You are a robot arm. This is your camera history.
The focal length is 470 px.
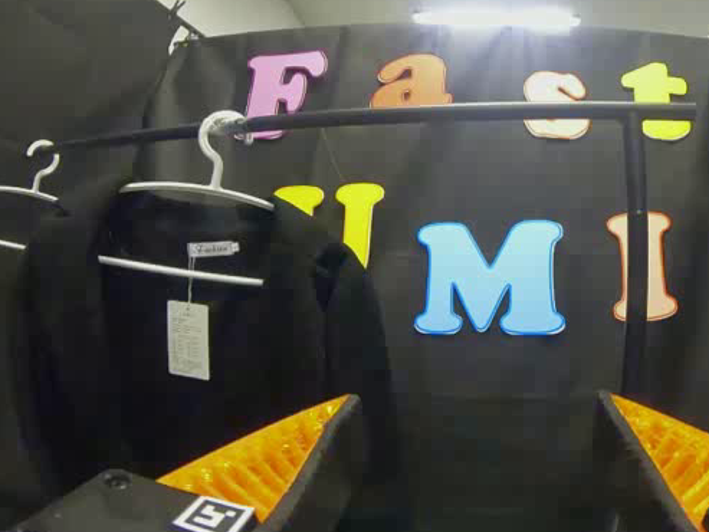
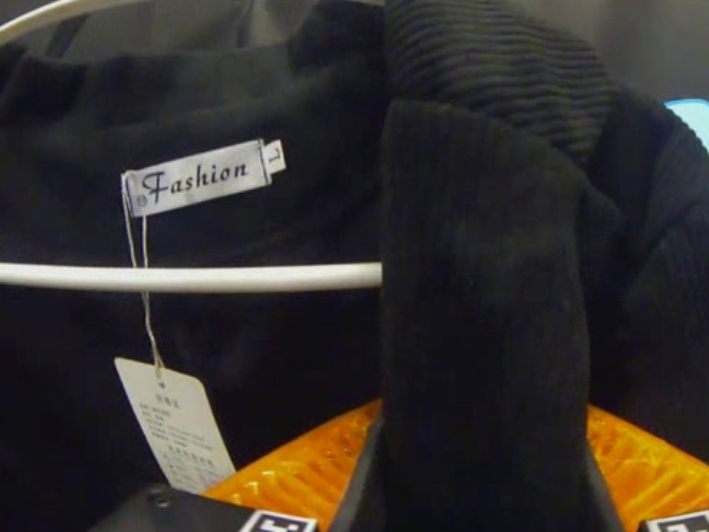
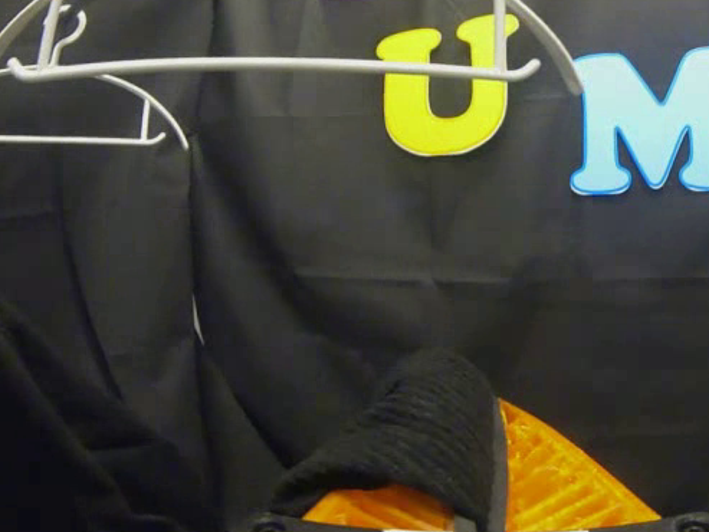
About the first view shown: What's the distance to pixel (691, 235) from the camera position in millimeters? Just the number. 859
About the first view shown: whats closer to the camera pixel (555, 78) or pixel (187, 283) pixel (187, 283)
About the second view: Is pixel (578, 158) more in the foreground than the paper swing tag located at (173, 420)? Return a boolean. True
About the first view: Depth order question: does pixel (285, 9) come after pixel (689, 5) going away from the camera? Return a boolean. True
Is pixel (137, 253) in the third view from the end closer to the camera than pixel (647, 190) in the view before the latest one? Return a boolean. False
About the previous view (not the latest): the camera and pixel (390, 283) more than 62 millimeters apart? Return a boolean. True
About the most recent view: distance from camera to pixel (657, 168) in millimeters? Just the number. 634
